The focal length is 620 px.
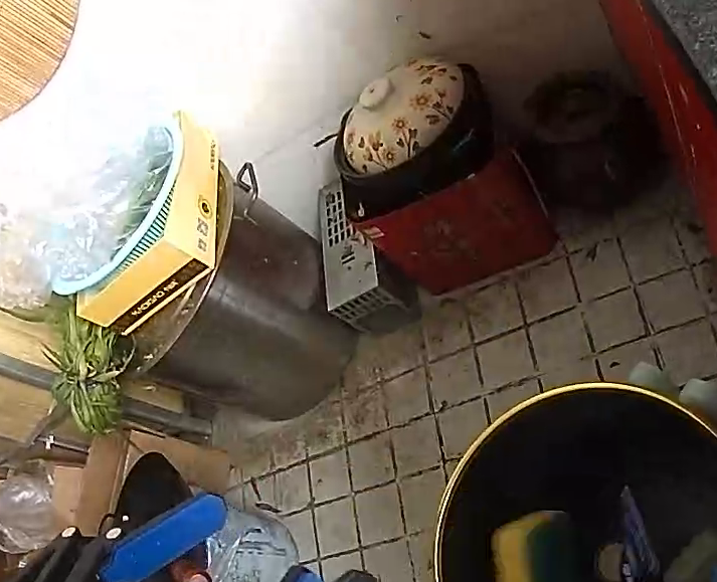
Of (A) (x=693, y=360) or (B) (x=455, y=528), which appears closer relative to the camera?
(B) (x=455, y=528)

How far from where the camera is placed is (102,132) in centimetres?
85.2

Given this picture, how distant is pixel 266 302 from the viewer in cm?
105.9

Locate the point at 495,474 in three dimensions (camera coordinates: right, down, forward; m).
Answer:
(0.107, 0.146, 0.467)

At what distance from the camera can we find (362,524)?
3.500 feet

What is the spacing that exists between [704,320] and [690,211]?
0.207 meters

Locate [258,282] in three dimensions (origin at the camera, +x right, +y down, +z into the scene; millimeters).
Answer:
(-170, -17, 1044)

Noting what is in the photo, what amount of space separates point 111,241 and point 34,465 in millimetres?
729

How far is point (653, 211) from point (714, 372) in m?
0.318

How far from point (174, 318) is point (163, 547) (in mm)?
790

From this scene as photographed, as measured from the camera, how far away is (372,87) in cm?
95.8

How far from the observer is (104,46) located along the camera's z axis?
91.9 centimetres

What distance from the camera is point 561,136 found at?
0.916m

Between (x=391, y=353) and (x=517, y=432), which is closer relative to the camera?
(x=517, y=432)

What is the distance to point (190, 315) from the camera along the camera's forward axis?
3.159ft

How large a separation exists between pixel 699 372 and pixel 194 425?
104.7 centimetres

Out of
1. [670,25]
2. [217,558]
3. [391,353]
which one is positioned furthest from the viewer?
[391,353]

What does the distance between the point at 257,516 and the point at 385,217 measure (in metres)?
0.598

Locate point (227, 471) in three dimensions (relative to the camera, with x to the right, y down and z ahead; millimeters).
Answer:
(-305, 387, 1327)

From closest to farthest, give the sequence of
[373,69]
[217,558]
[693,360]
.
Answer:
[693,360] < [217,558] < [373,69]

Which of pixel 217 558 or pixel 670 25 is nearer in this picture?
pixel 670 25

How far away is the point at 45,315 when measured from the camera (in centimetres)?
101.4

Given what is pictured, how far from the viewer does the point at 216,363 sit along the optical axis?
1058 mm
